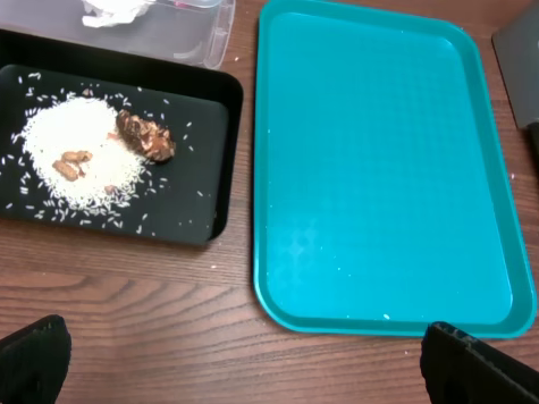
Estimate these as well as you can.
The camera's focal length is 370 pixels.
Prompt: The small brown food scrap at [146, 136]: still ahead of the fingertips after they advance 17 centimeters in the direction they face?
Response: yes

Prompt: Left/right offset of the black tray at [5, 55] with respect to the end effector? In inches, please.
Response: 9.8 inches to the left

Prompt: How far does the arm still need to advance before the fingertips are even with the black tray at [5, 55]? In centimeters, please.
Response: 33.4 centimeters

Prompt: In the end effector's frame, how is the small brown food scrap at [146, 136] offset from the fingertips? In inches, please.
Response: 3.9 inches to the left / 1.1 inches down / 11.3 inches forward

